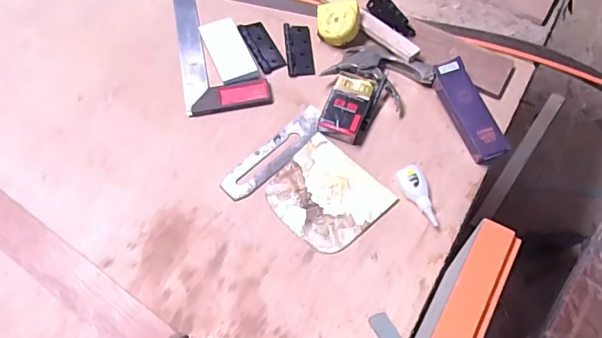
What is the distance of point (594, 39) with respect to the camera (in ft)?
6.272

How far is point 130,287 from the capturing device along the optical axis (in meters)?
0.552

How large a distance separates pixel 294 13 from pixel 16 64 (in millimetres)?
438

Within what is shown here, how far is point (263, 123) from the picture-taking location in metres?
0.664

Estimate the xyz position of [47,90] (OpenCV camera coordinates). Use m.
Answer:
(-0.375, -0.117, 0.673)

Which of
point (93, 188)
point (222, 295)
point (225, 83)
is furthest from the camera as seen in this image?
point (225, 83)

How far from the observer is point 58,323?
20.81 inches

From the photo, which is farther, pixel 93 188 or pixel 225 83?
pixel 225 83

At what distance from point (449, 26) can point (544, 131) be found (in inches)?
43.48

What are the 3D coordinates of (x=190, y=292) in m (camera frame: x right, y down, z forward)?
(-0.134, 0.150, 0.550)

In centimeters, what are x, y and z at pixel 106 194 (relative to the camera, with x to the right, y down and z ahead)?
(-25.9, 3.5, 60.6)

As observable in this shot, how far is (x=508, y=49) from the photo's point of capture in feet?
2.402

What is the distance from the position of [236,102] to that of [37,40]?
0.340 meters

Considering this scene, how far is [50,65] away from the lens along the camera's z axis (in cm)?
69.5

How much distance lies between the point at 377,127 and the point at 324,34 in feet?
0.586

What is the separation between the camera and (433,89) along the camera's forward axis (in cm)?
68.7

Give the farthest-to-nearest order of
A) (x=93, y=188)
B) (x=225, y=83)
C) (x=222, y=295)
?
(x=225, y=83) > (x=93, y=188) > (x=222, y=295)

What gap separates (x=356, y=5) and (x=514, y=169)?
1.164 m

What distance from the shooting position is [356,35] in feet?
2.377

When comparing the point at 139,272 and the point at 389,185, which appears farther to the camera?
the point at 389,185

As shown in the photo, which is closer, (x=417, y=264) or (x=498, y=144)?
(x=417, y=264)

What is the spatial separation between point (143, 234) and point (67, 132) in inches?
7.85

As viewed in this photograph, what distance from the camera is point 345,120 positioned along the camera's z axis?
63.6cm
